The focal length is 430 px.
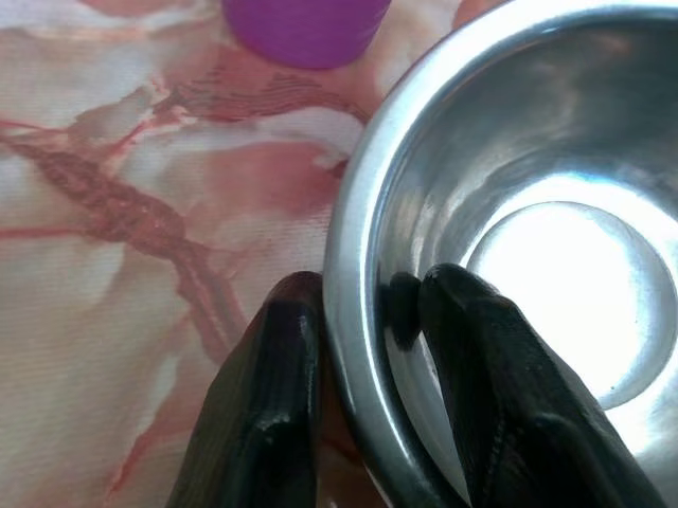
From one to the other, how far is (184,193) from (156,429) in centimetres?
6.0

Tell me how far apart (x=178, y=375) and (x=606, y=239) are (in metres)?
0.12

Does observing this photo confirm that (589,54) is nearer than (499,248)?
Yes

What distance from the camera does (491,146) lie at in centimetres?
11.3

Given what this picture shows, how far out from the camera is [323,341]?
77 mm

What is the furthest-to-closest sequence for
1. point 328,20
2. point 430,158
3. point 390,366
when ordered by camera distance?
point 328,20
point 430,158
point 390,366

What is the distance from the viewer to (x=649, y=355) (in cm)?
11.9

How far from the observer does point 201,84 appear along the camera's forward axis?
0.14m

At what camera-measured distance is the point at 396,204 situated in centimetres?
9.2

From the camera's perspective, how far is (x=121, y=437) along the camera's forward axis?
0.09m

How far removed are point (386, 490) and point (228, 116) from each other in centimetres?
11.1

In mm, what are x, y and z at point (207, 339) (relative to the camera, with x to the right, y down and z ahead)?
(-34, 21, 106)

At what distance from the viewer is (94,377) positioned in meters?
0.10

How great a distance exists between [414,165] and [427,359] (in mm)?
46

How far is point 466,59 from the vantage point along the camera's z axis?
8.5 cm

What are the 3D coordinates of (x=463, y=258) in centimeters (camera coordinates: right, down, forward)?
(3.5, 0.1, 12.6)

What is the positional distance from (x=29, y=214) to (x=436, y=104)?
0.10 metres

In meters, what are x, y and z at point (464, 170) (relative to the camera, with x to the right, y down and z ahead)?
(0.032, -0.022, 0.114)

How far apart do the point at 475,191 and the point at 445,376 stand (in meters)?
0.06

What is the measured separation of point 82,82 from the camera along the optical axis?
0.417ft

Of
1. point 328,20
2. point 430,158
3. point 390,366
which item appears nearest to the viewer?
point 390,366

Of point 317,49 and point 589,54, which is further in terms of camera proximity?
point 317,49

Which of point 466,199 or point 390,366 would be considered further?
point 466,199
